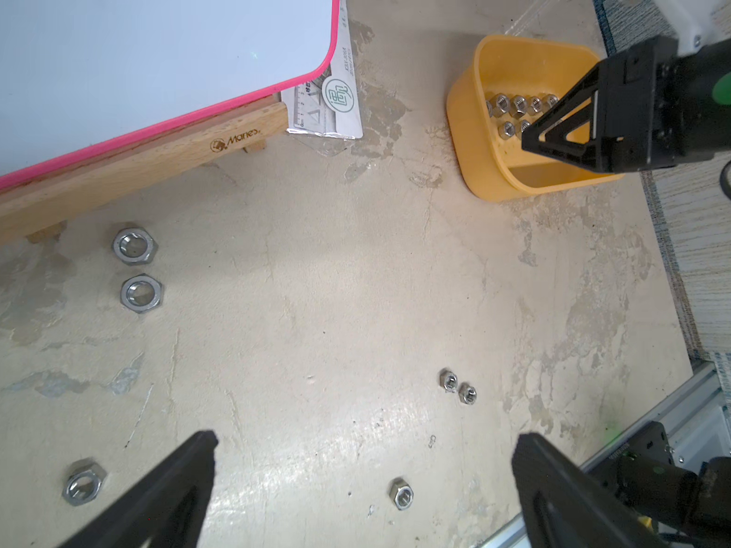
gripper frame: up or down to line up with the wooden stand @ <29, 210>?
up
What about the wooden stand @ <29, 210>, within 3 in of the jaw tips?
no
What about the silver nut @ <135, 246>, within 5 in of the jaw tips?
no
